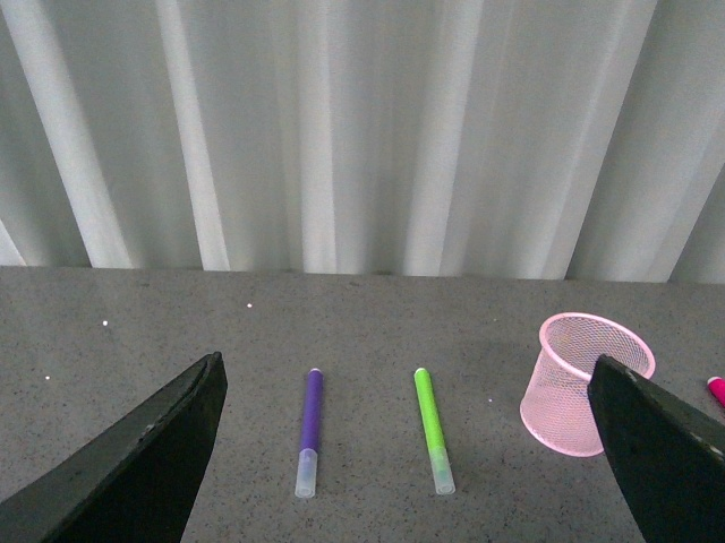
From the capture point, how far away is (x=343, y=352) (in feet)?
1.655

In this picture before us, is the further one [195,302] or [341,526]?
[195,302]

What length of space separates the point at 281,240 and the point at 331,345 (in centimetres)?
22.2

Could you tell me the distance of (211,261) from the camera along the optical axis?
0.636m

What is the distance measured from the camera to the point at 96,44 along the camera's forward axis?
1.634ft

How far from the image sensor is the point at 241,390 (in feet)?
1.473

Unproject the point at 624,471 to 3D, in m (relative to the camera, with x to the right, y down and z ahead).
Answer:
(0.052, 0.038, 0.088)

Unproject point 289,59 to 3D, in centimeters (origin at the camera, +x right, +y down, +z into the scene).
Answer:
(-8.5, -25.4, 52.2)

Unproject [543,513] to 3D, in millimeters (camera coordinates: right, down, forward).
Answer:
(142, 185, 352)

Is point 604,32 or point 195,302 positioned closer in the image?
point 604,32

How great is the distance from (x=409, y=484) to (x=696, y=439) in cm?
32.9

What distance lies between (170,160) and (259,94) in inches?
5.97

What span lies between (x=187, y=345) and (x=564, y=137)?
20.29 inches

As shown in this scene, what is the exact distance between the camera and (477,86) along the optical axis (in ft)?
1.673

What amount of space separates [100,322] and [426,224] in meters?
0.423

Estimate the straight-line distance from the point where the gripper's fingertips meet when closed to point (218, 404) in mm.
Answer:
41

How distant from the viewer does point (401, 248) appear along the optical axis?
2.159ft

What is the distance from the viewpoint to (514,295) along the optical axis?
2.038 feet

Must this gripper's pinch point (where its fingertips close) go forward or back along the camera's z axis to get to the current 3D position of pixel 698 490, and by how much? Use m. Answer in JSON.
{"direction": "back", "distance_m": 0.030}

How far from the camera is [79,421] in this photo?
0.409 m

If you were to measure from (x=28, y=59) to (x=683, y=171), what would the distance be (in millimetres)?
770

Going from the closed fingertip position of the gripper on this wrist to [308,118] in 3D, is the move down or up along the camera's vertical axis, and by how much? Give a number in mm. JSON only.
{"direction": "up", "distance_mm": 210}

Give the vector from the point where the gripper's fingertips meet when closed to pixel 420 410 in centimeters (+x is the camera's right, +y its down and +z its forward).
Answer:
(4.8, 10.6, 33.5)

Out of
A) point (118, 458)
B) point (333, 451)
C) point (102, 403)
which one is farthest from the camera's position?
point (102, 403)

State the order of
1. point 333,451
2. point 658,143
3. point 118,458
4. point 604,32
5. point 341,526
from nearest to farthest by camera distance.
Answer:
1. point 118,458
2. point 341,526
3. point 333,451
4. point 604,32
5. point 658,143

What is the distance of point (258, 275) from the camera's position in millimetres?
636

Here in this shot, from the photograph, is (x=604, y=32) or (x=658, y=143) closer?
(x=604, y=32)
